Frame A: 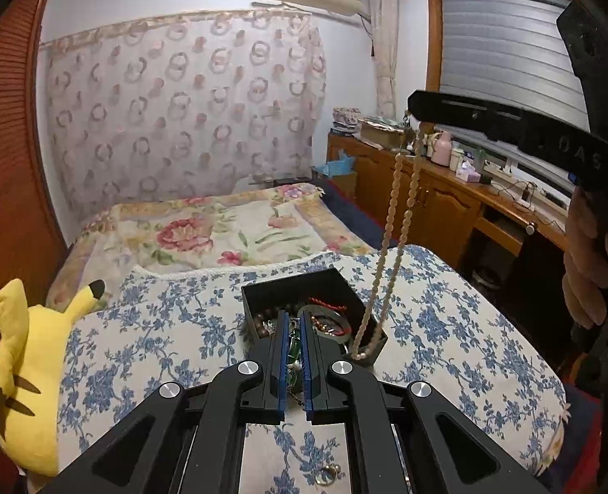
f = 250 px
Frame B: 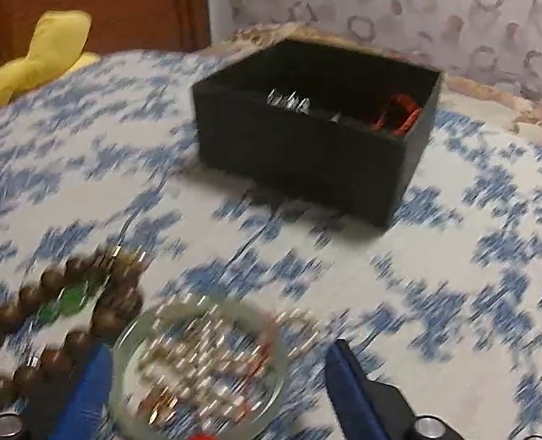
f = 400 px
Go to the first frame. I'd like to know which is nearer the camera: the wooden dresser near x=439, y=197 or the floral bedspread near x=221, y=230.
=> The floral bedspread is the nearer one.
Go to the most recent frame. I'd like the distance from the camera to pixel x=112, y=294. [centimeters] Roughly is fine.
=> Roughly 16 centimeters from the viewpoint.
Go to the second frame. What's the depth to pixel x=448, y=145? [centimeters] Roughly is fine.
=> 29 centimeters.
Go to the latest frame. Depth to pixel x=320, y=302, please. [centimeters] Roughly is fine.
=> It's roughly 18 centimeters from the lens.
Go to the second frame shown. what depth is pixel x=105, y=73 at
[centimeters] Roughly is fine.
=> About 41 centimeters.
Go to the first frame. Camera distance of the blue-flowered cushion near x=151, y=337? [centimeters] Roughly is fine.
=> 27 centimeters from the camera.
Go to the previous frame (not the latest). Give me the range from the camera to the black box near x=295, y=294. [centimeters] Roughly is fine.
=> The camera is 33 centimeters from the black box near x=295, y=294.
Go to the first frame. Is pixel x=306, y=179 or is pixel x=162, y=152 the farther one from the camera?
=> Pixel x=306, y=179 lies farther out.
